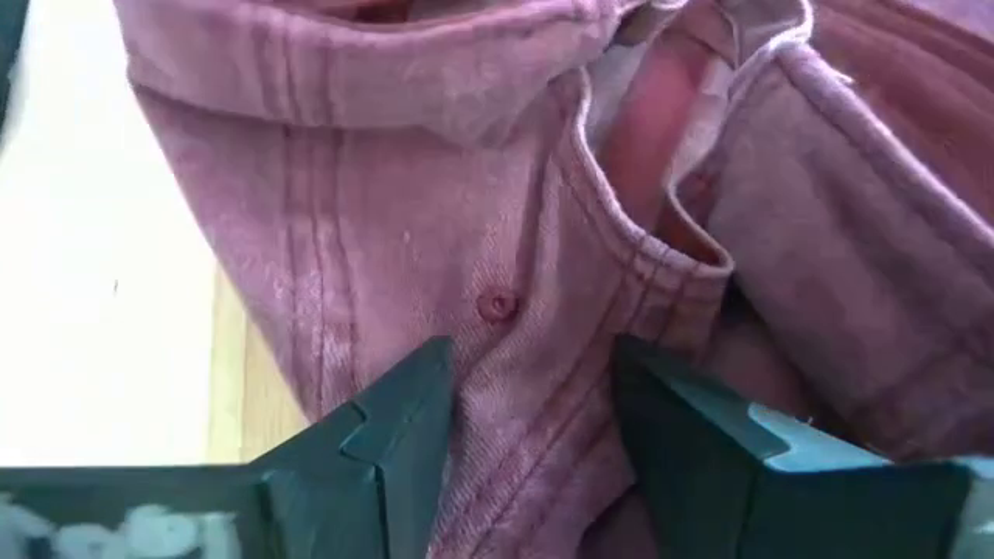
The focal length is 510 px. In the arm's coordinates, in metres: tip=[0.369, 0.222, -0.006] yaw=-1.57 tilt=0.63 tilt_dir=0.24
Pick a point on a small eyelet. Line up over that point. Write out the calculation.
Small eyelet: pixel (497, 306)
Spot straight below the gripper: (543, 366)
Offset right in the picture: about -0.009 m
Offset up in the picture: about 0.012 m
Picture right, in the arm's axes = (cos(yaw), sin(yaw)) = (cos(-1.57), sin(-1.57)) = (0.001, -1.000)
Picture up, in the arm's axes = (-sin(yaw), cos(yaw)) = (1.000, 0.001)
Move = offset right * picture right + offset up * picture up = -0.009 * (0.001, -1.000) + 0.012 * (1.000, 0.001) = (0.012, 0.009) m
Target = tip + move = (0.369, 0.222) + (0.012, 0.009) = (0.381, 0.231) m
Distance to move = sqrt(0.012^2 + 0.009^2) = 0.015 m
Lined up already (within 0.02 m)? 0.015 < 0.02, so yes
